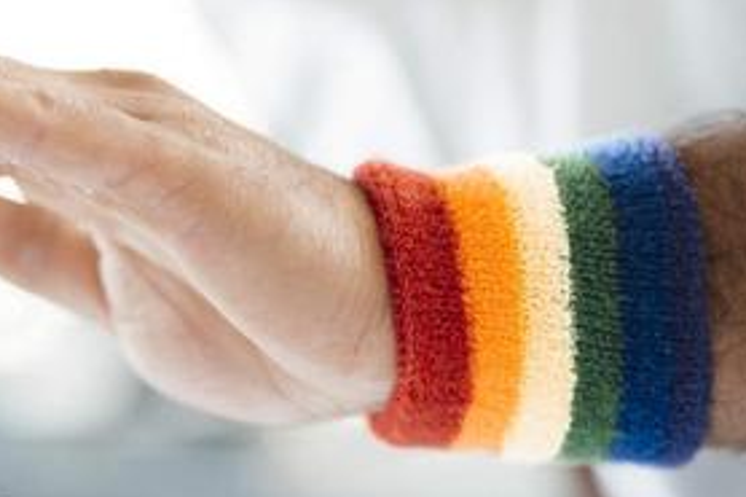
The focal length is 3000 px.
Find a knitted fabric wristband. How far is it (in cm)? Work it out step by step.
Location: (548, 304)
Endpoints: (382, 243), (709, 366)
Size in pixels = √((709 − 382)² + (366 − 243)²) = 349 px
Real size ≈ 9.6 cm
Distance = focal length × real size ÷ size in pixels = 3000 × 9.6 ÷ 349 = 82.5 cm
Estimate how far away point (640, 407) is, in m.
0.828
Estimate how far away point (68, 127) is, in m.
0.768
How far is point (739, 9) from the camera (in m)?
1.088
